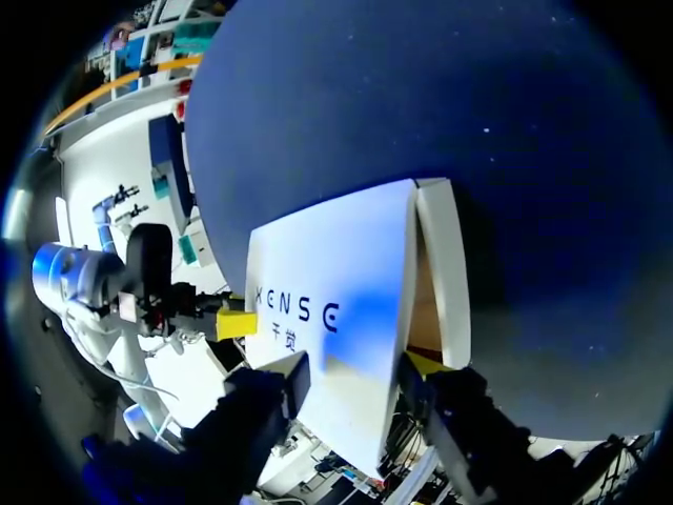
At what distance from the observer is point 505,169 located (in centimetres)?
8.6

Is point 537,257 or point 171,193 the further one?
point 171,193

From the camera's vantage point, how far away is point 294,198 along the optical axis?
212mm

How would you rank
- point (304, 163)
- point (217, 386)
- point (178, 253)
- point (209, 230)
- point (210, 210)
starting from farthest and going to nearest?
point (217, 386), point (178, 253), point (209, 230), point (210, 210), point (304, 163)

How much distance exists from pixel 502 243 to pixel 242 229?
0.375 metres

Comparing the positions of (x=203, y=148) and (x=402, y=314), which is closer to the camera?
(x=402, y=314)

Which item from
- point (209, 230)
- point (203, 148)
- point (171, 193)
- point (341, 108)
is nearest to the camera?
point (341, 108)

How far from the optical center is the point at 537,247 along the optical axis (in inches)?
3.53

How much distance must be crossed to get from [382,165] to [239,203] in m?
0.274

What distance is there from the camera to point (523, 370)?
4.70 inches

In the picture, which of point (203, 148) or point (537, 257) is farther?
point (203, 148)

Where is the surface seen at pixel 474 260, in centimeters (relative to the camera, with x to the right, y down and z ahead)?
(7.6, -0.6, 12.1)

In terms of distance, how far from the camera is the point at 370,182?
14.8 cm

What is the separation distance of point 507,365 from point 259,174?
0.326 meters

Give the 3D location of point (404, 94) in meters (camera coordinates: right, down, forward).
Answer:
(0.032, -0.106, 0.100)

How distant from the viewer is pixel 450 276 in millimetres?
105

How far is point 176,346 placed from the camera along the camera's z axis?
114.2cm

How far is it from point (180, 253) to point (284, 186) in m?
3.061

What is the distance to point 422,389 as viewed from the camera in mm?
74

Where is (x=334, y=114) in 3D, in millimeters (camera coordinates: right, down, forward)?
(-13, -118, 137)

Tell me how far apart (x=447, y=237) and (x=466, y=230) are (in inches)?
1.07

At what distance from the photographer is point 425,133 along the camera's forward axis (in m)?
0.106

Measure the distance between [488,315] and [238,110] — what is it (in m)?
0.366
